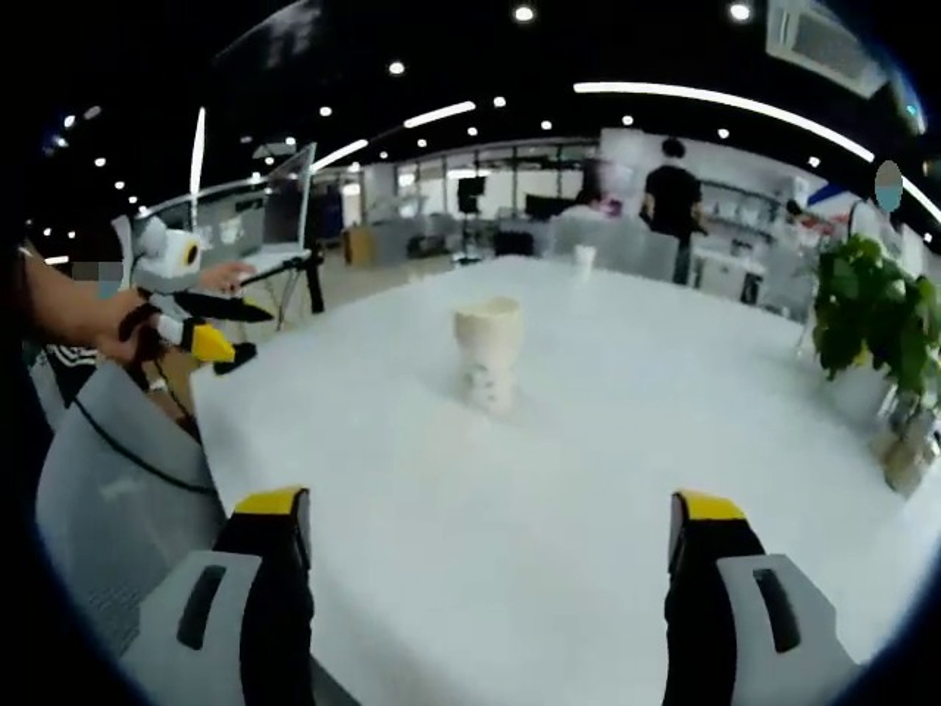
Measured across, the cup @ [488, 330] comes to 5.8 centimetres.
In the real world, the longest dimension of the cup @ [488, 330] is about 11.9 centimetres.
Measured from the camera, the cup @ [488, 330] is 28.9 centimetres away.
